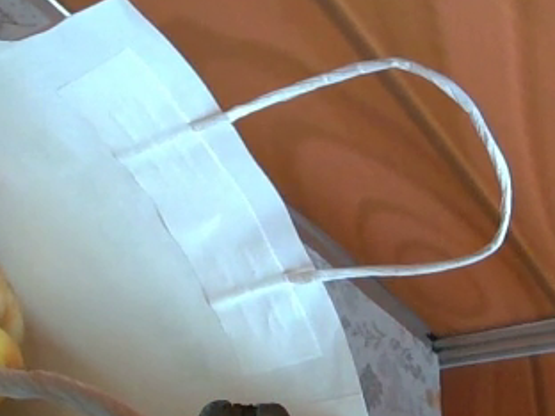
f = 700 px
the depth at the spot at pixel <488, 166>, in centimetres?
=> 76.9 cm
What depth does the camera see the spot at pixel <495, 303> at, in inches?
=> 39.7 in
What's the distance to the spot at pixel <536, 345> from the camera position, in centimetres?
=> 102.8 cm
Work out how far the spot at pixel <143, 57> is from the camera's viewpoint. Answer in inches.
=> 9.1 in
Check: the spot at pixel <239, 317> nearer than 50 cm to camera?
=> yes
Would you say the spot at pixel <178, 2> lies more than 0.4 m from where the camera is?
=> yes
